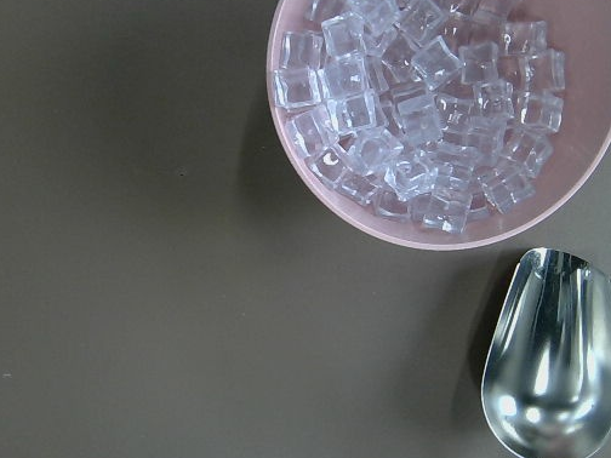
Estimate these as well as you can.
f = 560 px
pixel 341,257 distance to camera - 41.8 centimeters
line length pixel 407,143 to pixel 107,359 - 27.4 centimeters
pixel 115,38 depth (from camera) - 40.1 centimeters
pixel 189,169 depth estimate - 41.0 centimeters
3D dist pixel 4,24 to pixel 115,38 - 8.0 centimeters
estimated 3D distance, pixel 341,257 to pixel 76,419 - 23.9 centimeters
